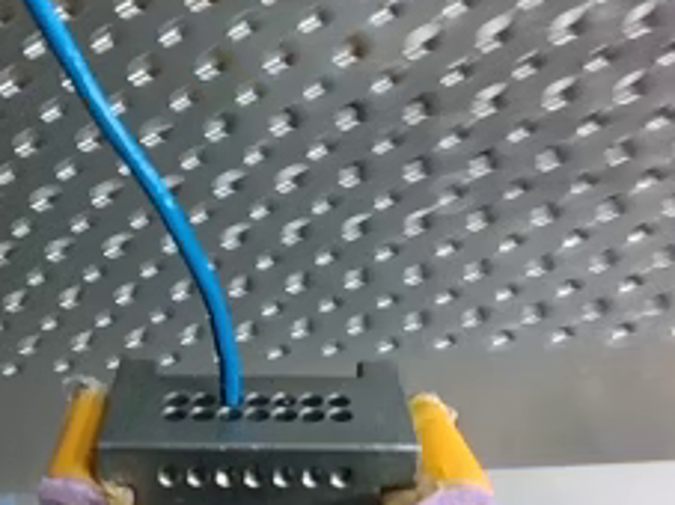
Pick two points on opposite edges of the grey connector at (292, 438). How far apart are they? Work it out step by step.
Real span ≈ 4.0 cm
Opposite edges: (102, 436), (414, 440)
Apparent span = sqrt((414 - 102)^2 + (440 - 436)^2) = 312 px
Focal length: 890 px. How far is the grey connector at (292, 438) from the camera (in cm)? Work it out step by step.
Depth = focal length * real span / apparent span = 890 * 4.0 / 312 = 11.4 cm
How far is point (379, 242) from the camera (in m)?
0.293
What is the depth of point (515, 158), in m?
0.274
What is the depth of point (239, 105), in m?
0.267
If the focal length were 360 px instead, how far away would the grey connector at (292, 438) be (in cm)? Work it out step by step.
Depth = focal length * real span / apparent span = 360 * 4.0 / 312 = 4.6 cm
